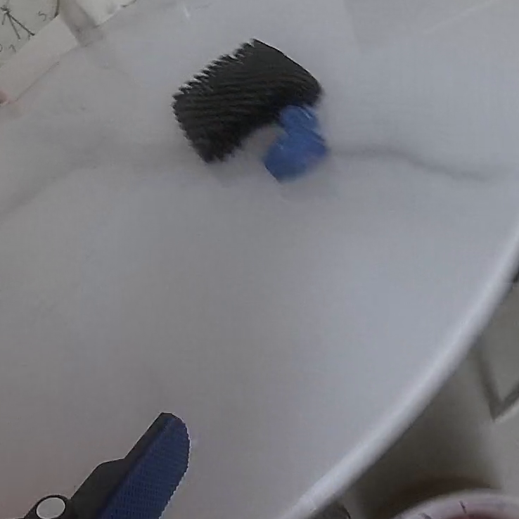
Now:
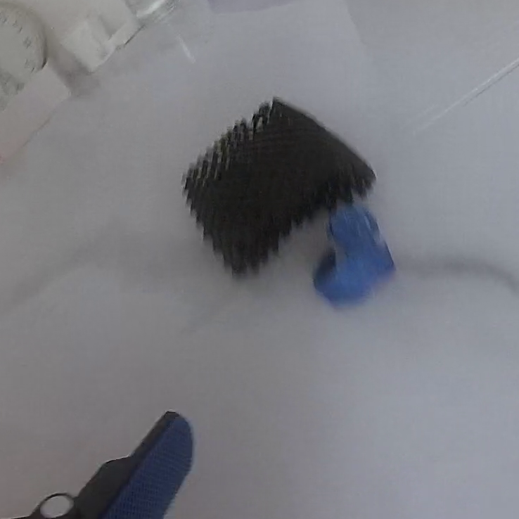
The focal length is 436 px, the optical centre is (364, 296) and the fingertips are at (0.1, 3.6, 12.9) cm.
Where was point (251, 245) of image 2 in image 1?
[219, 142]
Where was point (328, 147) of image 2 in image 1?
[287, 69]
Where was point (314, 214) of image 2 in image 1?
[272, 119]
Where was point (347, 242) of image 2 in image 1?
[290, 126]
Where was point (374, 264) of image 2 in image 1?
[310, 149]
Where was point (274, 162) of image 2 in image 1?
[245, 78]
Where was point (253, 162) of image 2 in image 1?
[229, 80]
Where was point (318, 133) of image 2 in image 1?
[282, 60]
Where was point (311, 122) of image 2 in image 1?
[279, 54]
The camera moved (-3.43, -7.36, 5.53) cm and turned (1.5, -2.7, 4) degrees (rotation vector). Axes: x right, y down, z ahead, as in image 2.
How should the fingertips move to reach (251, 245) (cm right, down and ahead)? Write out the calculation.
Match in image 1: (219, 142)
Lens distortion: too large to triangulate
Depth by eye ≈ 25.0 cm
Right of the camera ≈ -6.7 cm
Down from the camera ≈ -3.1 cm
From the fingertips = (right, down, depth) - fingertips = (-6.7, -3.1, 25.0) - (0.1, 3.6, 12.9) = (-6.8, -6.7, 12.1) cm
If I closed now, would that point be between the fingertips? no
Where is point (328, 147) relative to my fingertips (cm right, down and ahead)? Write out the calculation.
Match in image 1: (287, 69)
Lens distortion: too large to triangulate
Depth by eye ≈ 24.4 cm
Right of the camera ≈ -2.1 cm
Down from the camera ≈ -8.8 cm
From the fingertips = (right, down, depth) - fingertips = (-2.1, -8.8, 24.4) - (0.1, 3.6, 12.9) = (-2.2, -12.4, 11.5) cm
If I closed now, would that point be between the fingertips? no
